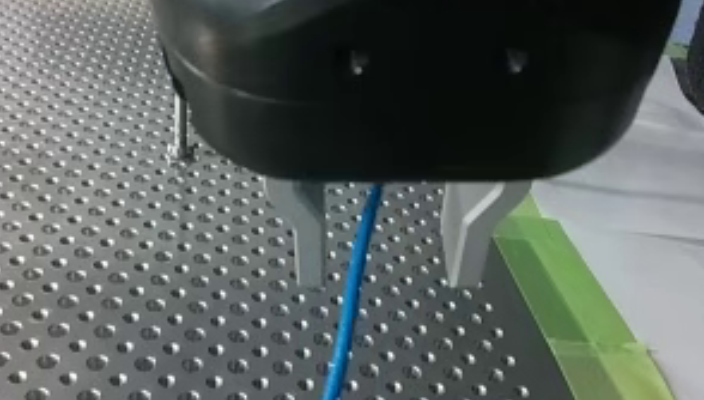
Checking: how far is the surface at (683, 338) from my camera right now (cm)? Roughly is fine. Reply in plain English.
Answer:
Looking through the camera, the surface at (683, 338) is about 39 cm away.
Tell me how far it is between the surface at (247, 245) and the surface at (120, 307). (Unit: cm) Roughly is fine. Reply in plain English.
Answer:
The surface at (247, 245) and the surface at (120, 307) sit about 8 cm from each other.
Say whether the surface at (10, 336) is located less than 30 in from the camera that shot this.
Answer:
yes
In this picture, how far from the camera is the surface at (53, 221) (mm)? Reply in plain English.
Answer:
From the viewpoint of this photo, the surface at (53, 221) is 392 mm away.
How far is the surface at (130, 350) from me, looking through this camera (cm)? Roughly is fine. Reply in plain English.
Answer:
In camera coordinates, the surface at (130, 350) has a depth of 32 cm.
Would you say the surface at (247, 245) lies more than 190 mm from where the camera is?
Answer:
yes
